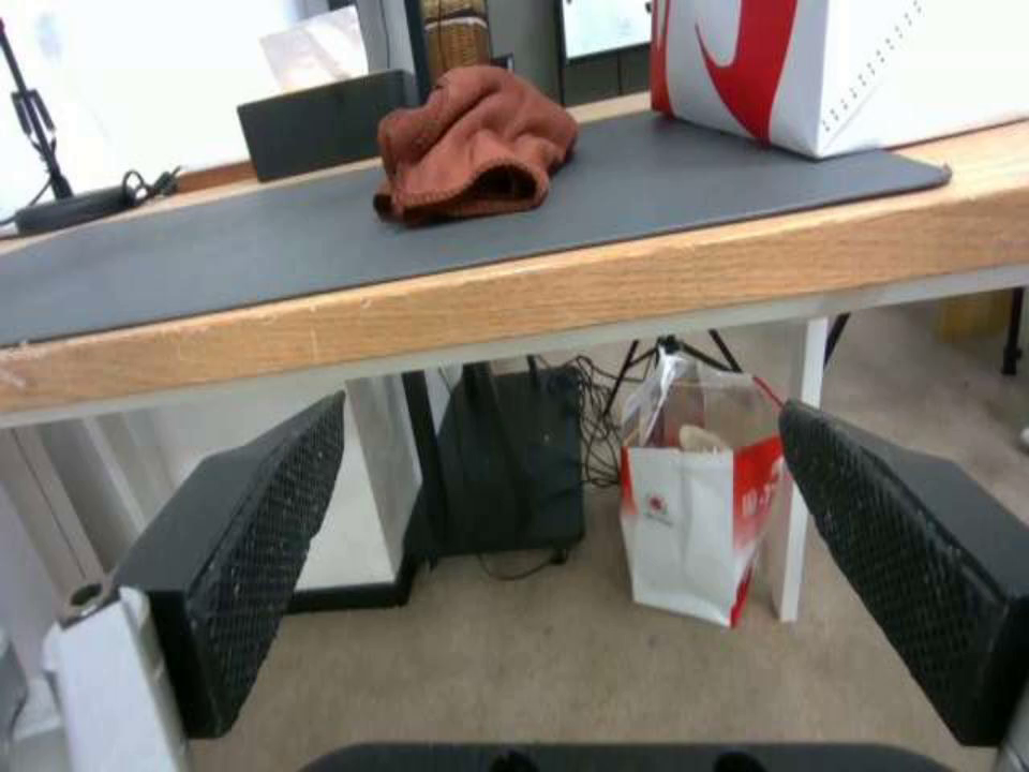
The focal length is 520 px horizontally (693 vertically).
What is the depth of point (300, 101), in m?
0.693
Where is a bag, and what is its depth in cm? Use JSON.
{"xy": [698, 502], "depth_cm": 94.8}
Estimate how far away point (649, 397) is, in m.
1.109
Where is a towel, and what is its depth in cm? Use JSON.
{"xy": [477, 151], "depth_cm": 28.6}
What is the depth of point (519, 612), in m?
1.103
